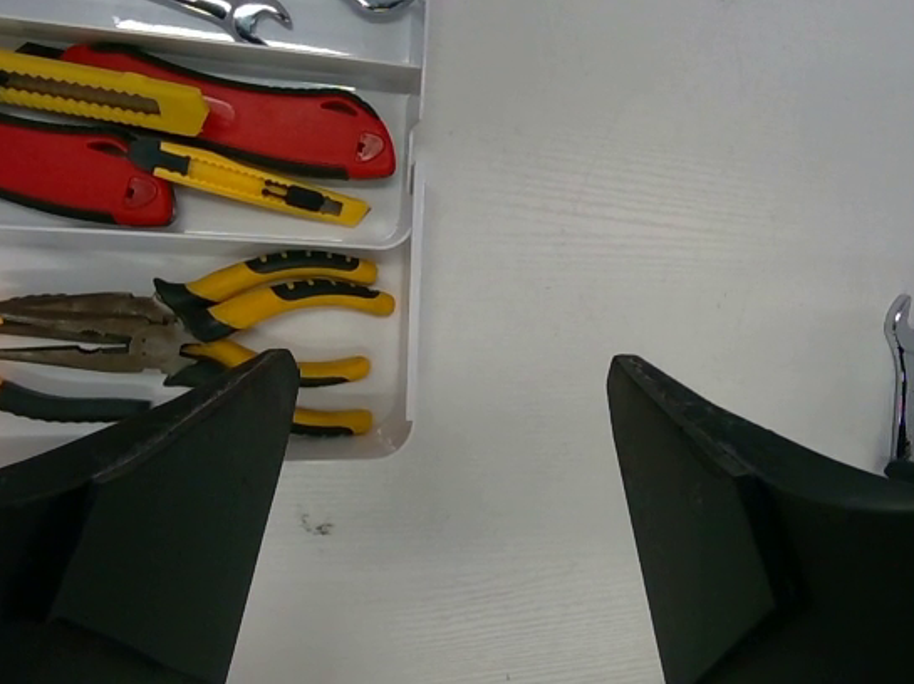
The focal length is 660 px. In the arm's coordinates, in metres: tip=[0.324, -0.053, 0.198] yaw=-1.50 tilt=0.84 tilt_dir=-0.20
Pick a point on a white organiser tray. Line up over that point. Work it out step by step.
White organiser tray: at (7, 248)
Going straight down, the gripper lands at: (364, 300)
Offset right in the picture ≈ -0.150 m
Offset up in the picture ≈ 0.024 m
Picture right, in the arm's axes = (cos(yaw), sin(yaw)) = (cos(-1.50), sin(-1.50)) = (0.071, -0.997)
Picture up, in the arm's axes = (-sin(yaw), cos(yaw)) = (0.997, 0.071)
Move = offset right * picture right + offset up * picture up = -0.150 * (0.071, -0.997) + 0.024 * (0.997, 0.071) = (0.013, 0.151) m
Target = tip + move = (0.324, -0.053) + (0.013, 0.151) = (0.337, 0.098) m
Distance to move = sqrt(0.013^2 + 0.151^2) = 0.152 m
Lined up already (within 0.02 m)? 0.152 >= 0.02, so no
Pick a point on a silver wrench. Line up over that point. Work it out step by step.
Silver wrench: at (909, 344)
Going straight down, the gripper lands at: (364, 300)
Offset right in the picture ≈ 0.345 m
Offset up in the picture ≈ -0.038 m
Picture right, in the arm's axes = (cos(yaw), sin(yaw)) = (cos(-1.50), sin(-1.50)) = (0.071, -0.997)
Picture up, in the arm's axes = (-sin(yaw), cos(yaw)) = (0.997, 0.071)
Move = offset right * picture right + offset up * picture up = 0.345 * (0.071, -0.997) + (-0.038) * (0.997, 0.071) = (-0.013, -0.347) m
Target = tip + move = (0.324, -0.053) + (-0.013, -0.347) = (0.311, -0.400) m
Distance to move = sqrt((-0.013)^2 + (-0.347)^2) = 0.347 m
Lined up already (within 0.02 m)? 0.347 >= 0.02, so no
